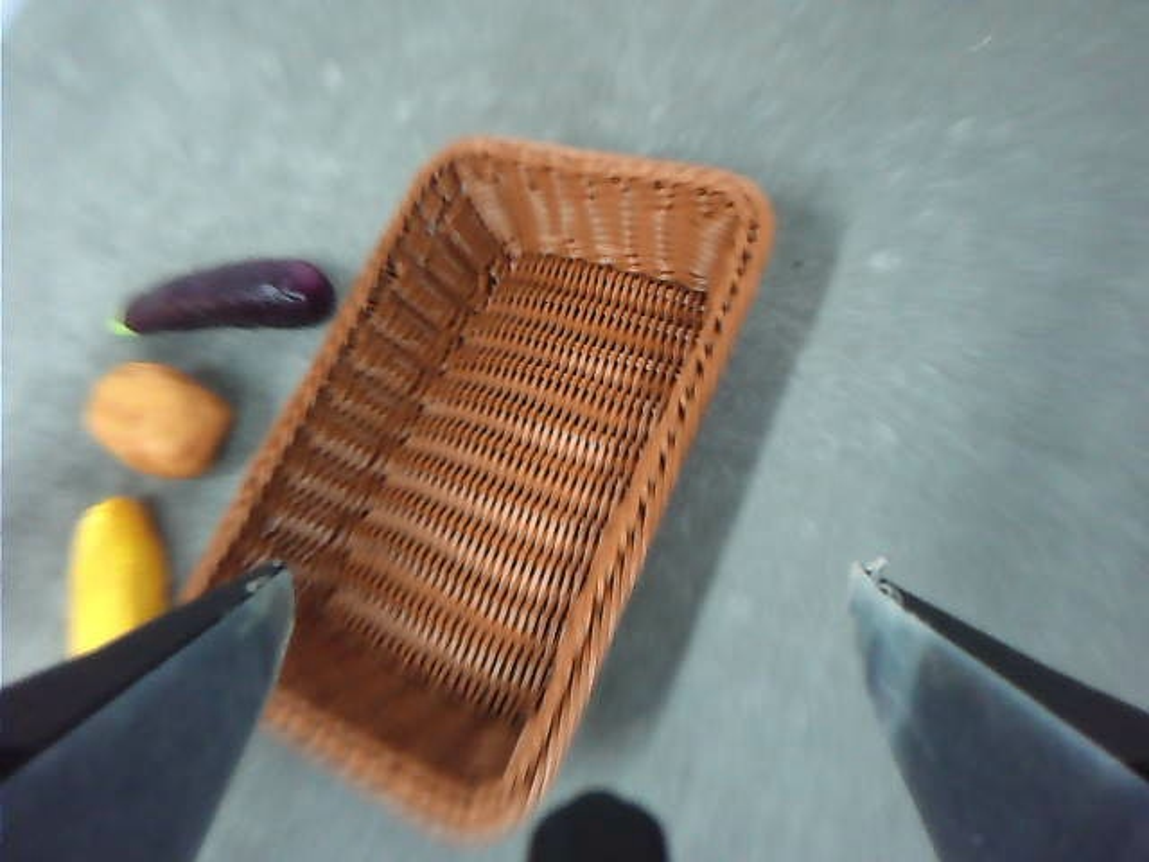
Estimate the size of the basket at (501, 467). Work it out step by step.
Physical size ≈ 28.8 cm
Edges: (332, 764), (613, 155)
Size in the image = √((613 - 332)² + (764 - 155)²) = 671 px
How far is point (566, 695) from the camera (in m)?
0.295
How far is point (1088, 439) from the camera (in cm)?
33.6
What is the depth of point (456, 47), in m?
0.541
